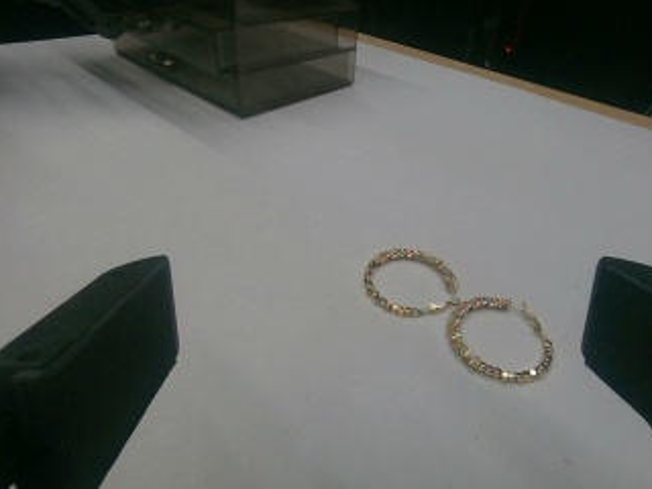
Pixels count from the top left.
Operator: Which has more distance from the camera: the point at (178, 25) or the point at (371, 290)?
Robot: The point at (178, 25) sits farther back.
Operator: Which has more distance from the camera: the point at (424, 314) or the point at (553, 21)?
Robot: The point at (553, 21) sits farther back.
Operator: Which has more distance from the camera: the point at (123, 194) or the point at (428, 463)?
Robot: The point at (123, 194) sits farther back.
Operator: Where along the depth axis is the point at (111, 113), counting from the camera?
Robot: 36.0 centimetres from the camera.
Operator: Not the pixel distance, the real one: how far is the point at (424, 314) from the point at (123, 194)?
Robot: roughly 18.9 centimetres
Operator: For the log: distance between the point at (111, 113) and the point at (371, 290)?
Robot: They're about 28.1 centimetres apart.
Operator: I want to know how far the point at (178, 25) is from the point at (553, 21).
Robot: I'd say 174.1 centimetres.
